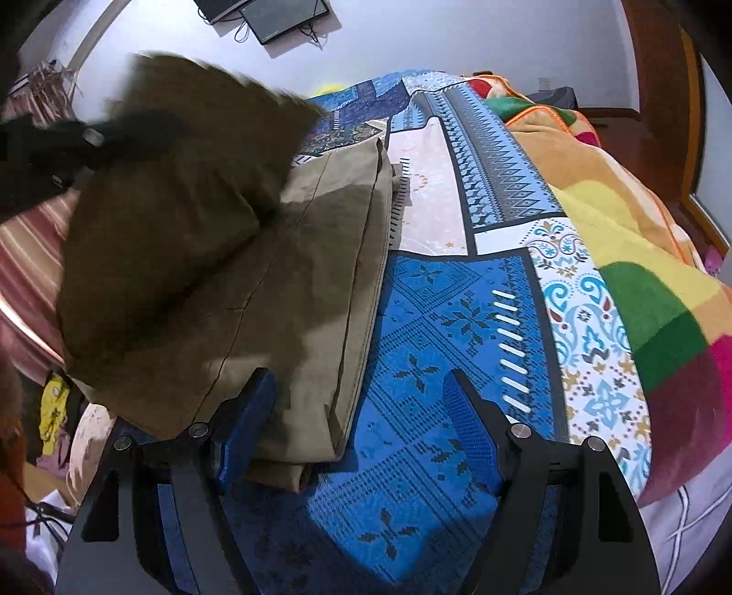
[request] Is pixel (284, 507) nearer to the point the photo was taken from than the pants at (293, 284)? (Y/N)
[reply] Y
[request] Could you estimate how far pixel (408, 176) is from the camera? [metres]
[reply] 0.316
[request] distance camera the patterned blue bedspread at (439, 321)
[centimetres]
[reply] 15.7
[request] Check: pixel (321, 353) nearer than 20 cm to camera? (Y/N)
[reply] Y
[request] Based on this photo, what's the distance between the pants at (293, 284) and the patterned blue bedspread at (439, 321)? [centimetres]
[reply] 8.8
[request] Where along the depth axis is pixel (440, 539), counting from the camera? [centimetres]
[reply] 7.2
